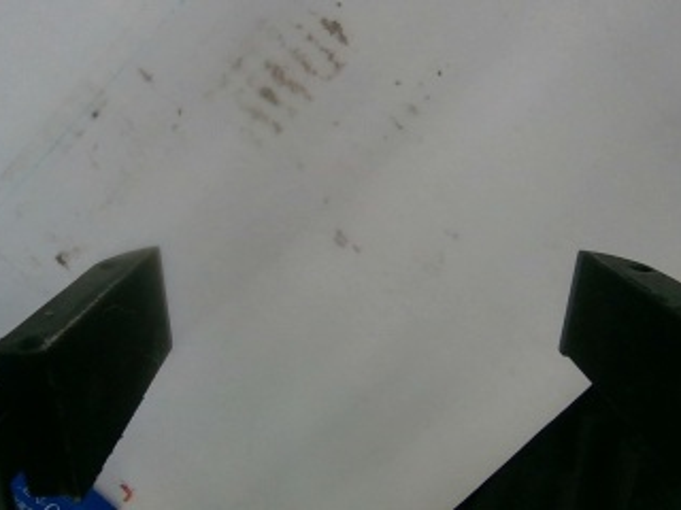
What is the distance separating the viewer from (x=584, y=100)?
24.3 cm

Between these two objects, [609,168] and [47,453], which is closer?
[47,453]

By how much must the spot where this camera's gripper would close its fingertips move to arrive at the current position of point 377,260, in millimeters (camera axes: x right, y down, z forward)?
(15, -5, 133)

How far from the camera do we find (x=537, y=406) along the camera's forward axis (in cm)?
26.9

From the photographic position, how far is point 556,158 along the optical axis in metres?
0.246

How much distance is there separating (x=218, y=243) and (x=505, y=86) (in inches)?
6.60

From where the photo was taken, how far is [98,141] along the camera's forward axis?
8.84 inches

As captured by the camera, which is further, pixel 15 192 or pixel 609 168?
pixel 609 168

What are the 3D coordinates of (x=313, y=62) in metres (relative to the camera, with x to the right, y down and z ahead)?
(-0.013, -0.095, 0.228)

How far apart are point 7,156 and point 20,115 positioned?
0.021 metres

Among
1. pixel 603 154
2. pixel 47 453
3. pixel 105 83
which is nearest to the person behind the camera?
pixel 47 453

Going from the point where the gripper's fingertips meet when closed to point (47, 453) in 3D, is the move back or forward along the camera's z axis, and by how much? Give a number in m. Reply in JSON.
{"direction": "back", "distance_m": 0.048}

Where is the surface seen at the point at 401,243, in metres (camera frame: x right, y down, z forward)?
(0.032, -0.006, 0.246)

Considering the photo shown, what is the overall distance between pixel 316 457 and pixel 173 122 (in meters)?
0.198

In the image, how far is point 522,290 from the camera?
0.257 m

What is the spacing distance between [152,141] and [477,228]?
174 millimetres

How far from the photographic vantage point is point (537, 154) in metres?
0.245

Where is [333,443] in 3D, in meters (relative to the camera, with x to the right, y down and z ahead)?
(-0.004, 0.107, 0.261)

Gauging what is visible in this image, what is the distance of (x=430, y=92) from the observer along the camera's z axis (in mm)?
235

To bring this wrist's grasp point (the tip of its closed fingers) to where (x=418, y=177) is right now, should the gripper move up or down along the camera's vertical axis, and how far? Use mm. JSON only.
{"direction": "up", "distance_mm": 48}

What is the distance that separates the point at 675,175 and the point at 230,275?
243 millimetres

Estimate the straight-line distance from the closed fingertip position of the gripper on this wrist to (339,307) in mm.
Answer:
137

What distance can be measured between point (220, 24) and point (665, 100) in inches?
9.09

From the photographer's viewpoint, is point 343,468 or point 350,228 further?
point 343,468

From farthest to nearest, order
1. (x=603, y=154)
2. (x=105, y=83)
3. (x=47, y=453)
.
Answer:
(x=603, y=154) → (x=105, y=83) → (x=47, y=453)

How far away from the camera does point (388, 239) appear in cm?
24.5

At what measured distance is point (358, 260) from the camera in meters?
0.246
